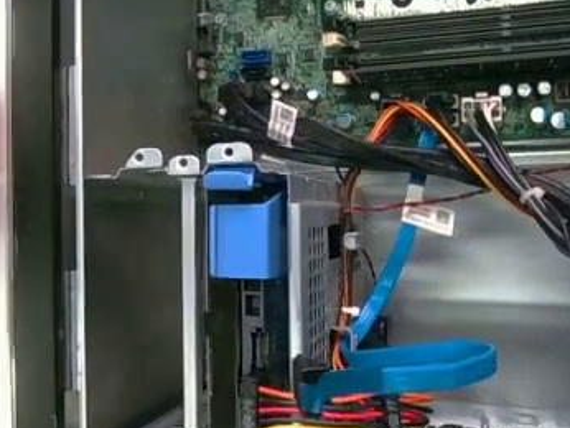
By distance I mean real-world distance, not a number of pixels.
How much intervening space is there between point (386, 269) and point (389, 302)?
0.075 meters

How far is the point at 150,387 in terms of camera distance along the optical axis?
326 millimetres

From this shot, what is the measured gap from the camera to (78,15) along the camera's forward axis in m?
0.240

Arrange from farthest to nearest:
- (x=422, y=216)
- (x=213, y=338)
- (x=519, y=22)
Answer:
(x=519, y=22) → (x=422, y=216) → (x=213, y=338)

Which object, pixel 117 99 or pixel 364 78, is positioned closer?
pixel 117 99

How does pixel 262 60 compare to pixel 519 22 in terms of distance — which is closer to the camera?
pixel 519 22

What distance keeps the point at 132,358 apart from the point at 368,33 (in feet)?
0.677

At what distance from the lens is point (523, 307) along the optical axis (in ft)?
1.155

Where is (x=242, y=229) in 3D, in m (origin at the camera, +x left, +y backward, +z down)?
(0.015, -0.230, 0.005)

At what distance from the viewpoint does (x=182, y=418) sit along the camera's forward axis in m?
0.310

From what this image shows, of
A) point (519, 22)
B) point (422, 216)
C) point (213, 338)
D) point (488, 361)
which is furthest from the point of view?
point (519, 22)

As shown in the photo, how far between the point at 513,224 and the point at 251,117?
0.152 meters

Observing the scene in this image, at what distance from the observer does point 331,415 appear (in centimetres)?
22.6

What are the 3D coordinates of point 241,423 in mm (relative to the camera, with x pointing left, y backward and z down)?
(16, -235, 75)

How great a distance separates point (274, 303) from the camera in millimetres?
237

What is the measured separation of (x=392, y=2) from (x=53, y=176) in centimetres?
21.0

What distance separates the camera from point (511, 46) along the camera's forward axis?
1.074ft

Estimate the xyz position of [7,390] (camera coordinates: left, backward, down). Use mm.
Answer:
(197, -453, 126)

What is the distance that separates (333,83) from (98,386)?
0.658 feet

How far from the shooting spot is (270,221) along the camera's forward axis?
23.1 cm

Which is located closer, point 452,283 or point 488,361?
point 488,361

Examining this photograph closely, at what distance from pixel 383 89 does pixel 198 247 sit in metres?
0.160

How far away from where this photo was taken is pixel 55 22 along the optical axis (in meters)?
0.237
